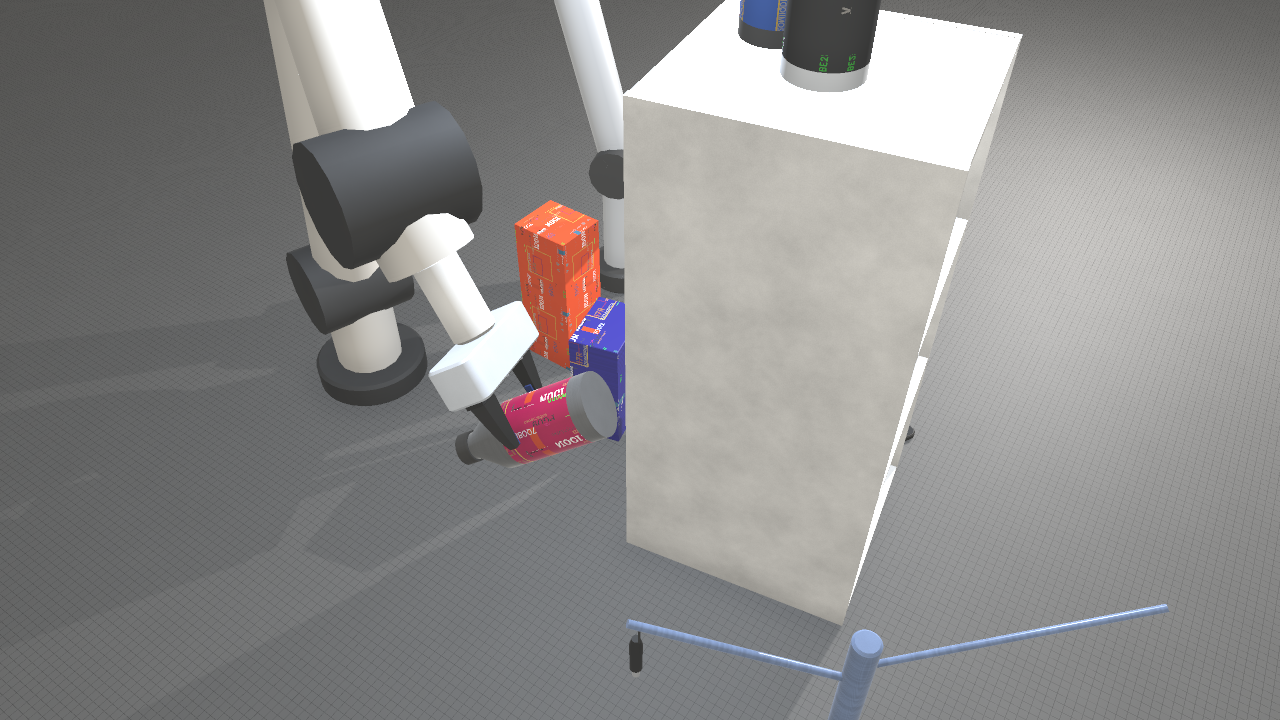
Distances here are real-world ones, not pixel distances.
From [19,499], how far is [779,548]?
88.0 cm

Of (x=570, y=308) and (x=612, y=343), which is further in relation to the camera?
(x=570, y=308)

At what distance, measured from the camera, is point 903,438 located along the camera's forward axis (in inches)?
42.29

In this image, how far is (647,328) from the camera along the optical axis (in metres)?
0.811

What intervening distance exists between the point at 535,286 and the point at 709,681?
536 mm

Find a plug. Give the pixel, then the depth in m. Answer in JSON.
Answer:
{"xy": [635, 656], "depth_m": 0.636}

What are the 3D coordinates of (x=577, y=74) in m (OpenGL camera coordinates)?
(-0.080, 0.366, -1.178)

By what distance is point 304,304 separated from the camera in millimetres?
1143

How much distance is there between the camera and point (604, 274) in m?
1.353

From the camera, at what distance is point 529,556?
101.9cm

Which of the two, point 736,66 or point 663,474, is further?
point 663,474

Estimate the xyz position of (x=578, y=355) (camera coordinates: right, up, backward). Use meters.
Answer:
(-0.072, 0.005, -1.074)

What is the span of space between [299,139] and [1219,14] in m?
2.210

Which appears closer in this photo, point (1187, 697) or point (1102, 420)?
point (1187, 697)

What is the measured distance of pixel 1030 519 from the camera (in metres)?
1.060

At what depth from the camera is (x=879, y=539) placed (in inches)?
40.87

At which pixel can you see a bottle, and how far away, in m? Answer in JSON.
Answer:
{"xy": [546, 422], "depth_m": 0.793}

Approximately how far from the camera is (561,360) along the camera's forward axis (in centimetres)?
124.1

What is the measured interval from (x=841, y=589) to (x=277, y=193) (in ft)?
3.836
